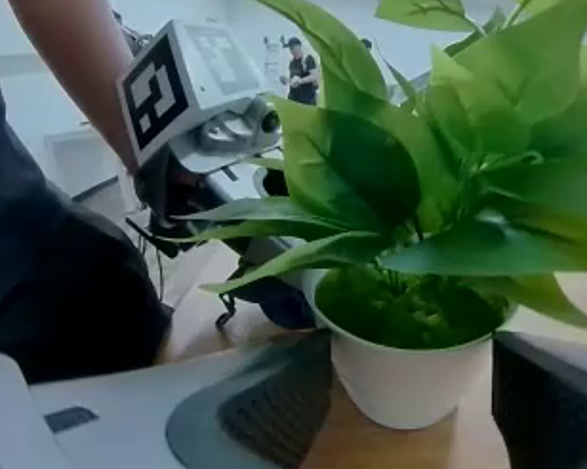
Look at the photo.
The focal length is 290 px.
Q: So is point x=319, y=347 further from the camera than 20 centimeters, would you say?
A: No
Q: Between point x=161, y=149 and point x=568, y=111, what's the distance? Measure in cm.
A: 19.4 centimeters
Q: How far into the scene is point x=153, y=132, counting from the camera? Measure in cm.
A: 16.7 centimeters
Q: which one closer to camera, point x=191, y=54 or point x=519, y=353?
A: Point x=519, y=353
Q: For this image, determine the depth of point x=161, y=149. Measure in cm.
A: 16.7 centimeters
